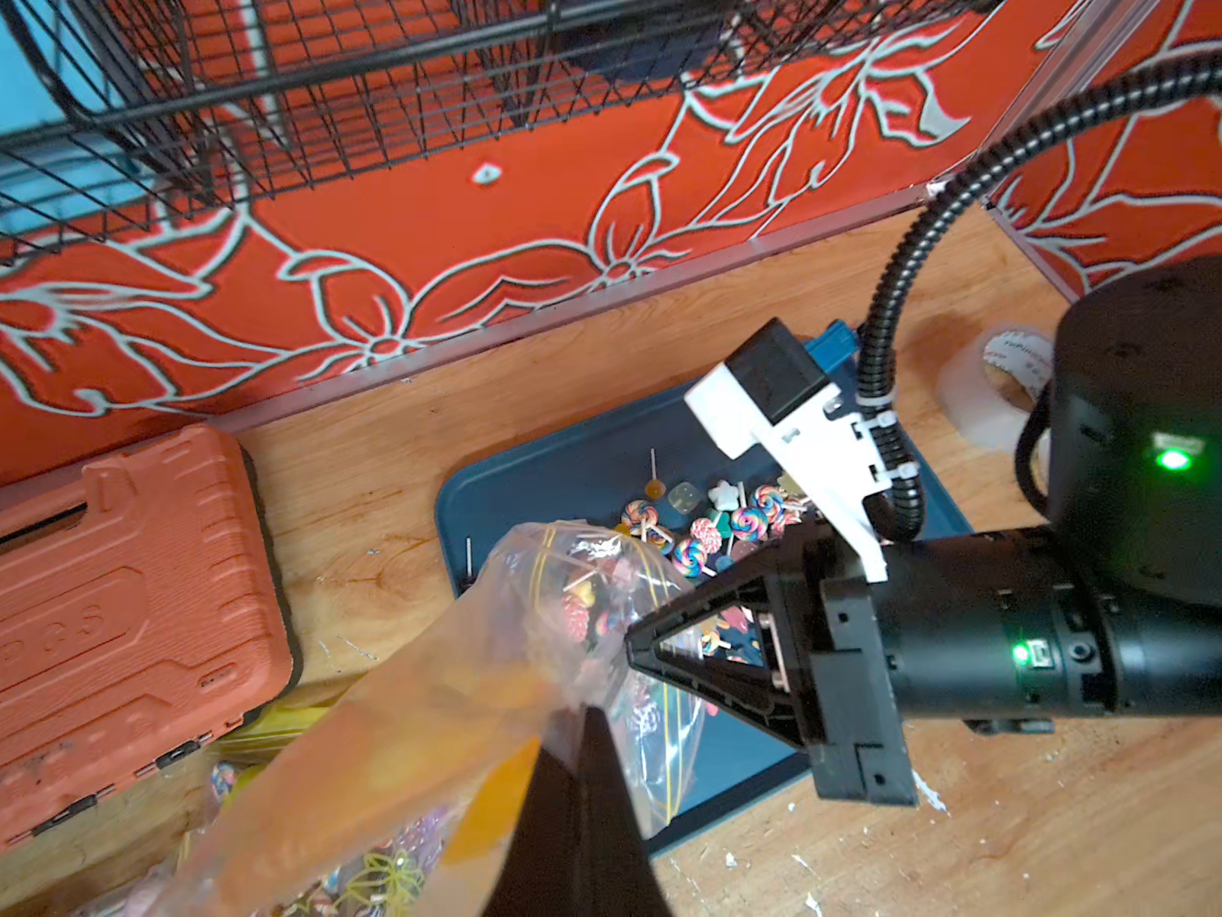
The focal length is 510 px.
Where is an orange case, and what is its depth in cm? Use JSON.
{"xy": [39, 673], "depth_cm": 30.2}
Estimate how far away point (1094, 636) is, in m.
0.16
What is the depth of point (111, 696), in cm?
29.9
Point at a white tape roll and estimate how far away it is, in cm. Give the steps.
Pixel: (1012, 348)
Edge pixels: (964, 437), (1020, 327)
Apparent size = √((1020 - 964)² + (437 - 327)²) = 123 px
True size ≈ 10.0 cm
Distance = focal length · true size / apparent size = 510 · 10.0 / 123 = 41.5 cm
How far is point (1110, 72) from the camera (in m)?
0.48
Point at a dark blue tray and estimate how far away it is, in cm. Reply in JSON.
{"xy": [573, 472], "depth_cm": 41.8}
